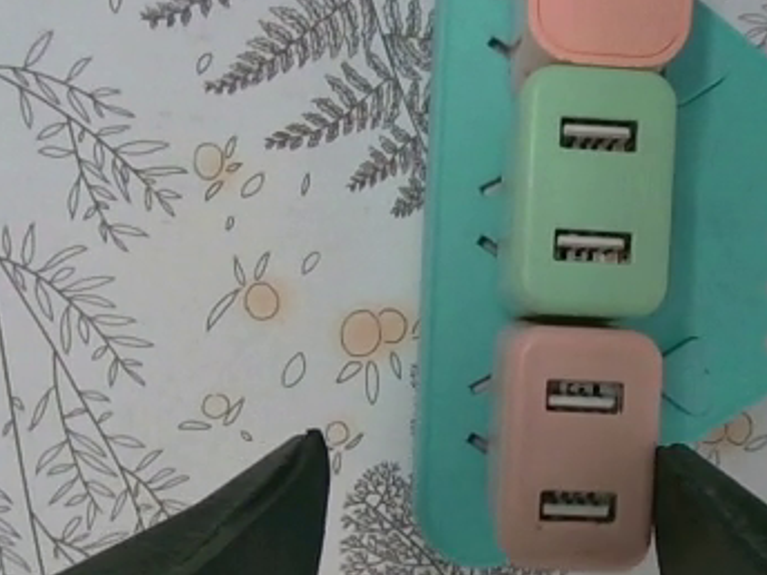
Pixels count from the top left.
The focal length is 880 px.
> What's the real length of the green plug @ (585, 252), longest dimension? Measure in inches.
1.6 inches
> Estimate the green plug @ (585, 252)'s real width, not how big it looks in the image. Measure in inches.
1.1 inches
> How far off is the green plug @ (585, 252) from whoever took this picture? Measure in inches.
5.8 inches
